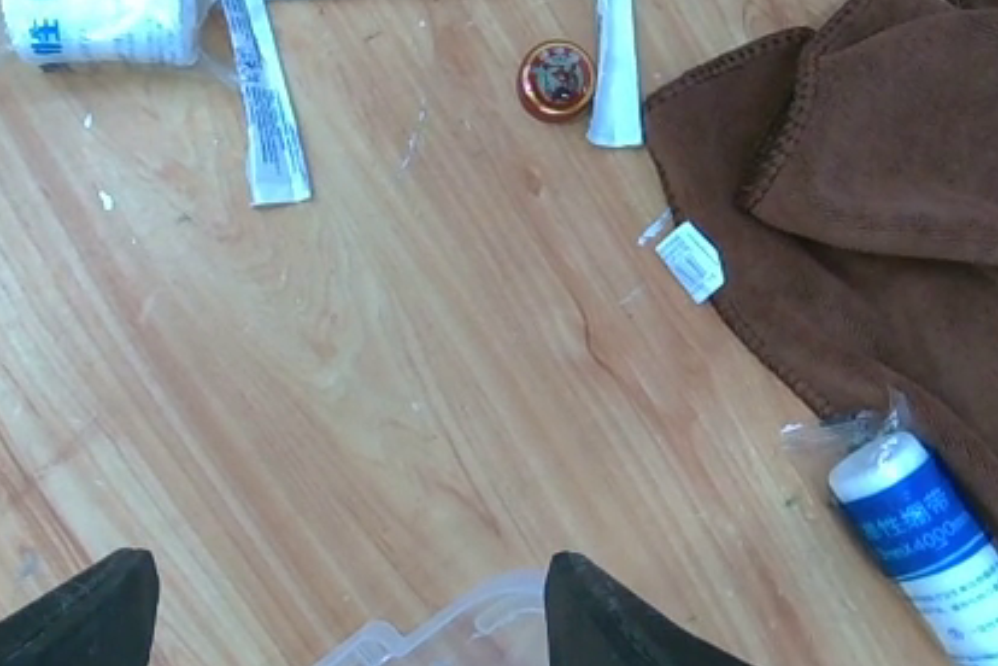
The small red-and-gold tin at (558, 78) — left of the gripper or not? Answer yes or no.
no
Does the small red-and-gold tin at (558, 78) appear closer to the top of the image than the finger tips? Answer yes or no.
yes
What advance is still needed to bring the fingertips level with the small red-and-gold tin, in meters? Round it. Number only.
0.21
